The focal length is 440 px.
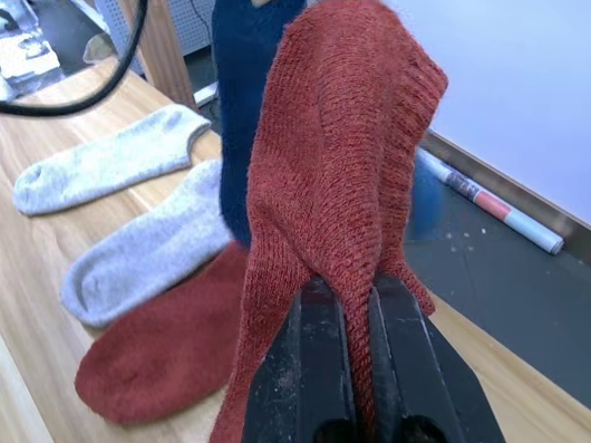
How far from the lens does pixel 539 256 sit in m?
1.08

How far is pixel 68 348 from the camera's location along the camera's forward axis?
301mm

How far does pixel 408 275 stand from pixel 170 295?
246mm

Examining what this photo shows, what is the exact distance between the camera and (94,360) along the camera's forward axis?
28.0 cm

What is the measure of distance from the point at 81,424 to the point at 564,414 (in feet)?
0.95

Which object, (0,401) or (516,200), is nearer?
(0,401)

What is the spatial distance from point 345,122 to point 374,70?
15mm

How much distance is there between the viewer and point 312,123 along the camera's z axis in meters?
0.11

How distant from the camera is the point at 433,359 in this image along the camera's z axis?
0.209 feet

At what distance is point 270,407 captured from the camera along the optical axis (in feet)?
0.20

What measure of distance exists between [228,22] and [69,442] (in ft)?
0.83

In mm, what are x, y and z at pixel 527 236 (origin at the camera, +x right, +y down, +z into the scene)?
(603, 38, 1101)

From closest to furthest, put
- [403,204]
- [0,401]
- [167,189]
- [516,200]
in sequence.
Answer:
[403,204] → [0,401] → [167,189] → [516,200]

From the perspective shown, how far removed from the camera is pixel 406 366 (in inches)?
2.46

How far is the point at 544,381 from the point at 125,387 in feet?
0.85

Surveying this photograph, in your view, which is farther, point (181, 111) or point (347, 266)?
point (181, 111)

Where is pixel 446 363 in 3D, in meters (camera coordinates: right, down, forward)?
(0.023, 0.022, 0.064)

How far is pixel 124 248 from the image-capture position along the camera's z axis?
1.131ft

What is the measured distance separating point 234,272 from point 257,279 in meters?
0.21

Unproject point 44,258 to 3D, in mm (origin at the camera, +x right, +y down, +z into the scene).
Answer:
(-207, 30, 359)

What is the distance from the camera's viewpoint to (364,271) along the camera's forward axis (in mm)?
85

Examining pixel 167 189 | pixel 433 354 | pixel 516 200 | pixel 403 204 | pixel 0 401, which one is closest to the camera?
pixel 433 354

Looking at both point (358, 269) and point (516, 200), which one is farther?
point (516, 200)
